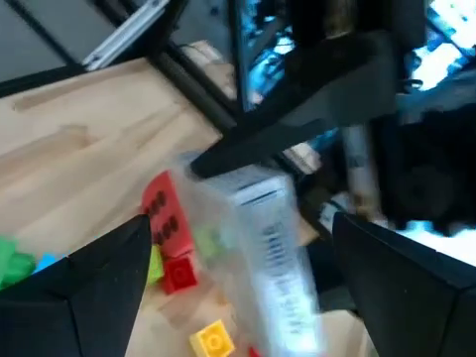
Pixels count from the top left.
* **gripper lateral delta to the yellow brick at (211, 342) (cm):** 1.9 left
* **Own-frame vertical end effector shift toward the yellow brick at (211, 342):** down
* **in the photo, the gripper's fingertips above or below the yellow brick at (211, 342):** above
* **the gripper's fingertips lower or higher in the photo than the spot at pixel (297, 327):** higher
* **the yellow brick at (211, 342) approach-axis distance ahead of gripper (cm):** 14.2
